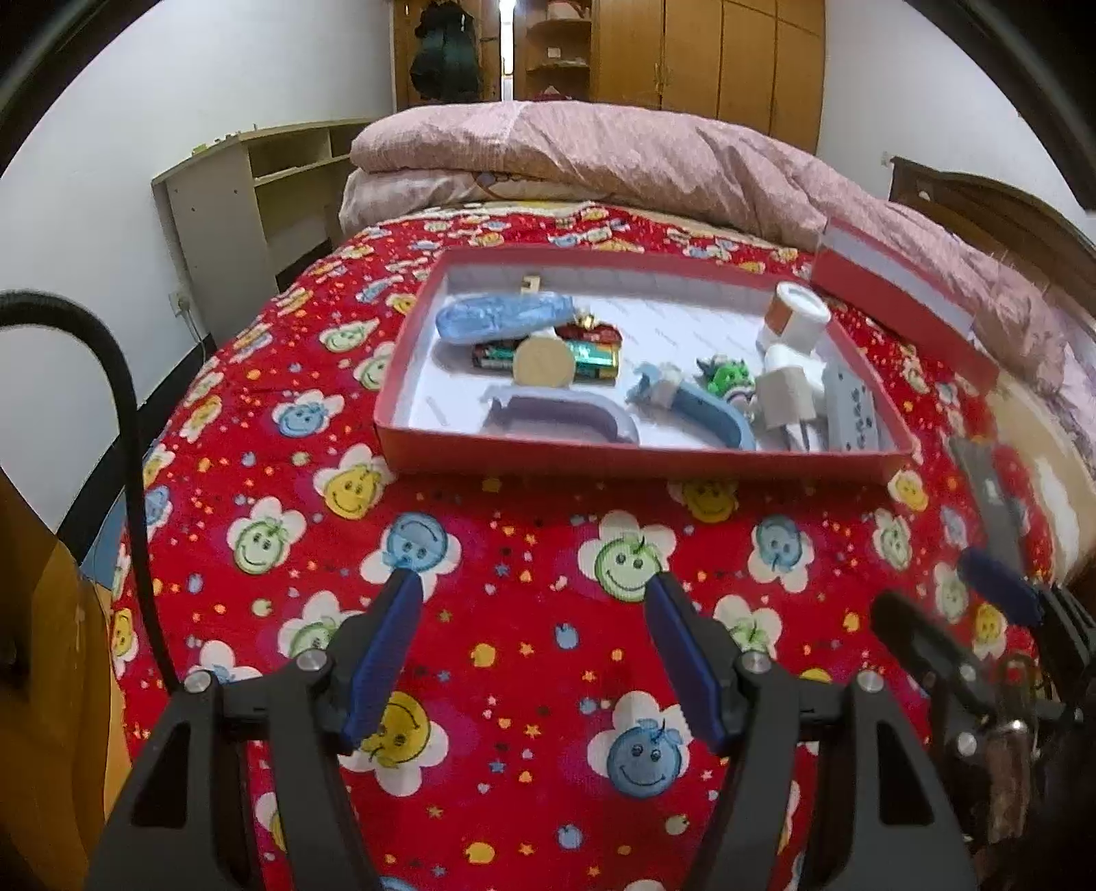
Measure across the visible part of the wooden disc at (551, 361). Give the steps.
True size ≈ 3.0 cm
Edges: (514, 360), (575, 363)
Size in pixels = √((575 - 514)² + (363 - 360)²) = 61 px
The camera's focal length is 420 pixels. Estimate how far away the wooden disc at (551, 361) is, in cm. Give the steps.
Distance = focal length · true size / size in pixels = 420 · 3.0 / 61 = 20.7 cm
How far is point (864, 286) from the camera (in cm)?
32.0
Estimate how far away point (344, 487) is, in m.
0.178
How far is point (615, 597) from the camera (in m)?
0.151
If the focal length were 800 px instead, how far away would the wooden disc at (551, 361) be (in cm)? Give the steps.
Distance = focal length · true size / size in pixels = 800 · 3.0 / 61 = 39.3 cm
